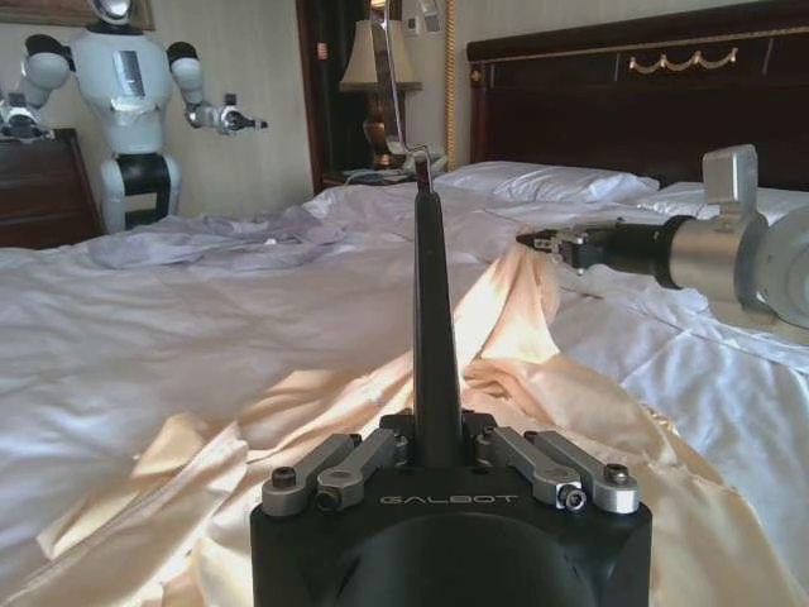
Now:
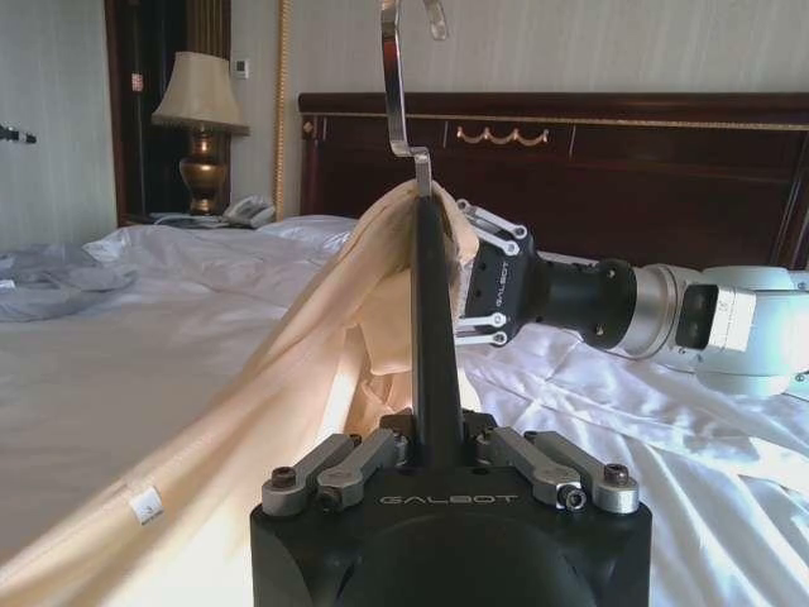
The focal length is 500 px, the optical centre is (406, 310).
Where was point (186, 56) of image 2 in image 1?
[364, 24]
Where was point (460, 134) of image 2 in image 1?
[633, 65]
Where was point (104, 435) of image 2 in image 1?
[355, 344]
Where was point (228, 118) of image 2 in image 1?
[403, 77]
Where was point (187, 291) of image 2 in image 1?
[386, 241]
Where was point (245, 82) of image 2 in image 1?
[417, 39]
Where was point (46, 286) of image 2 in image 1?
[294, 242]
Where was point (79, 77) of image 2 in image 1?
[277, 55]
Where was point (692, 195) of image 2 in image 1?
out of view
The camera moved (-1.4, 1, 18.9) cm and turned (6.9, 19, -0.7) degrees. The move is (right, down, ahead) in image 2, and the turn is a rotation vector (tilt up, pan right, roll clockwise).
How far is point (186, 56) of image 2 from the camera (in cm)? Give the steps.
Match in image 1: (364, 24)
Lens distortion: small
Corrected for the turn = (364, 24) rotated by (-6.9, -19, 0.7) degrees = (197, 78)
Shift in y = 78 − 56 = 22 px
Pixels from centre = 78 − 310 = -232 px
Depth = (focal length × move down − pixels from centre × move ahead) / shift = (500 × 1 − (-232) × 18.9) / 22 = (500 − (-4384.8)) / 22 = 4884.8 / 22 = 222.0 cm
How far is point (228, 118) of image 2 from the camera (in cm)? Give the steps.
Match in image 1: (403, 77)
Lens distortion: small
Corrected for the turn = (403, 77) rotated by (-6.9, -19, 0.7) degrees = (237, 135)
Shift in y = 135 − 118 = 17 px
Pixels from centre = 135 − 310 = -175 px
Depth = (focal length × move down − pixels from centre × move ahead) / shift = (500 × 1 − (-175) × 18.9) / 17 = (500 − (-3307.5)) / 17 = 3807.5 / 17 = 224.0 cm
